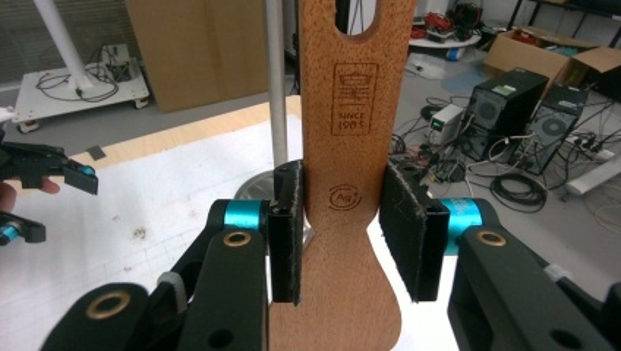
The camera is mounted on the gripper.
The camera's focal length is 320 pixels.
Input: Give me the depth of the wooden spatula @ x=344, y=182.
Output: Looks like 9.5 cm.
Input: Please determine how far apart the wooden spatula @ x=344, y=182 and the spot at pixel x=46, y=182 are.
Output: Somewhere around 42.0 cm.
Input: Any idea how far the spot at pixel x=324, y=243 is from the spot at pixel x=112, y=185?
Output: roughly 51.4 cm
Input: Using depth, how far is the spot at pixel x=421, y=195 from the spot at pixel x=443, y=97?
Output: The distance is about 231.3 cm.
Input: Between the spot at pixel x=324, y=243 and the spot at pixel x=280, y=123, which is nearer the lens?
Output: The nearer one is the spot at pixel x=324, y=243.
